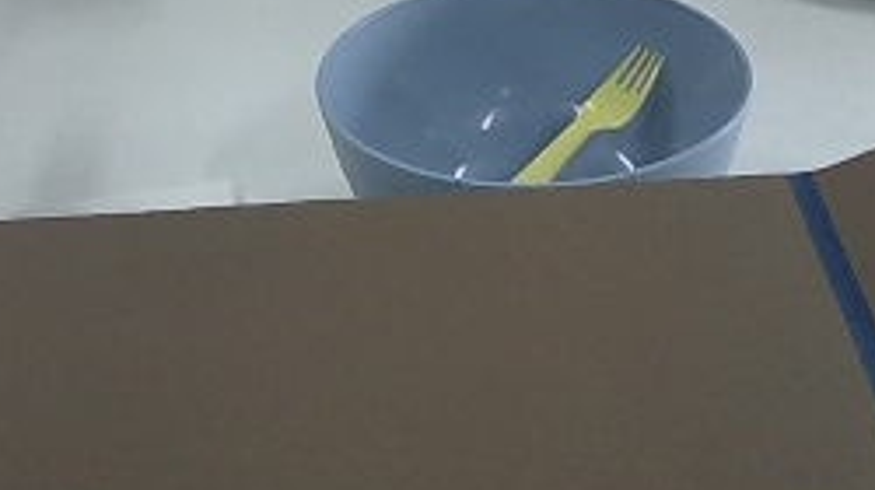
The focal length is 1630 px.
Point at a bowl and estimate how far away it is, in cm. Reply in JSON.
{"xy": [456, 82], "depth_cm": 79.5}
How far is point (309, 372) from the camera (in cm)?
54.0
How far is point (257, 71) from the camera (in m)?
0.927
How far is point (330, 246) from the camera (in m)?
0.602
